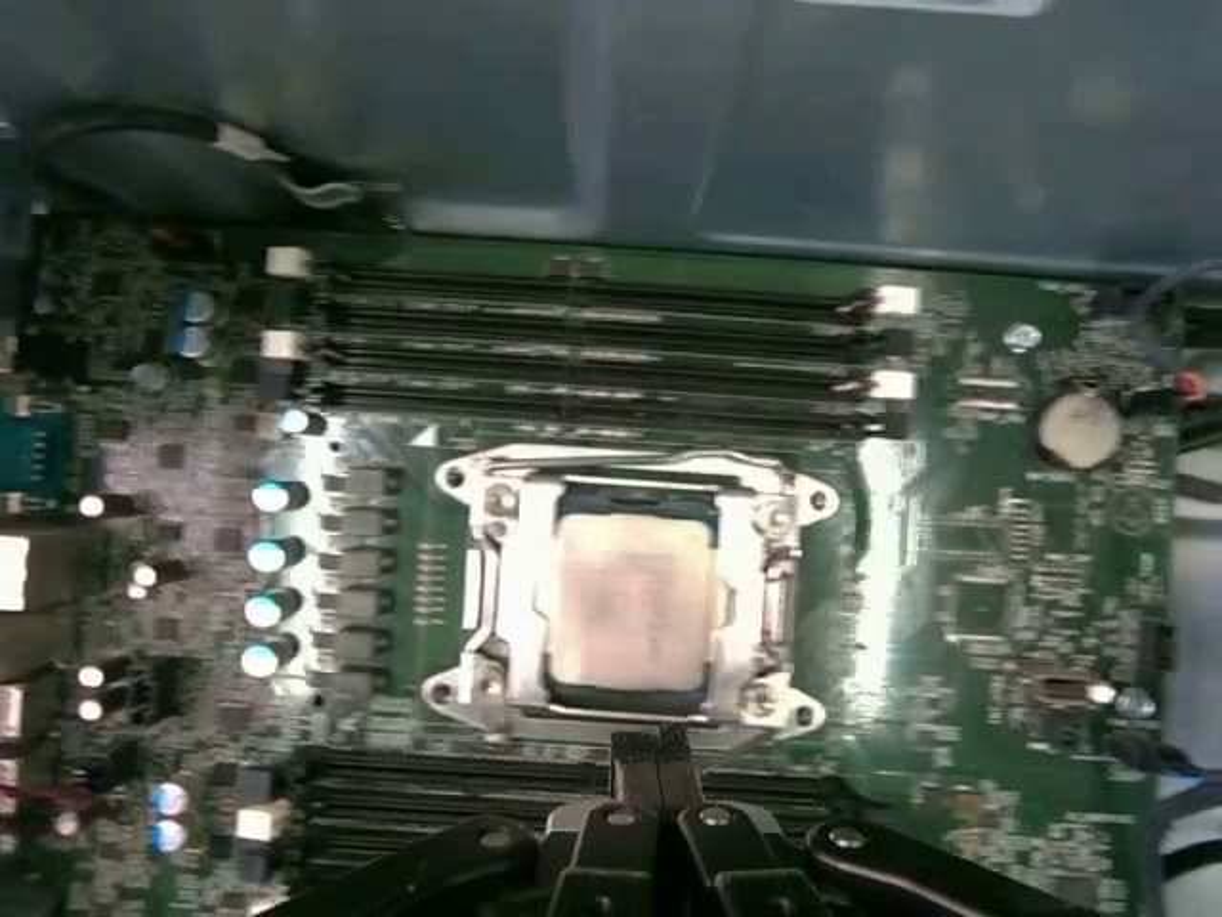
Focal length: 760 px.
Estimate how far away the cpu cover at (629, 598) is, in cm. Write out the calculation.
Real span ~ 6.7 cm
Opposite edges: (625, 718), (635, 451)
Apparent span = sqrt((635 - 625)**2 + (718 - 451)**2) = 267 px
Distance = focal length * real span / apparent span = 760 * 6.7 / 267 = 19.1 cm
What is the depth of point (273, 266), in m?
0.18
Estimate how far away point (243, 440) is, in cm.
19.6
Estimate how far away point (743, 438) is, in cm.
19.6
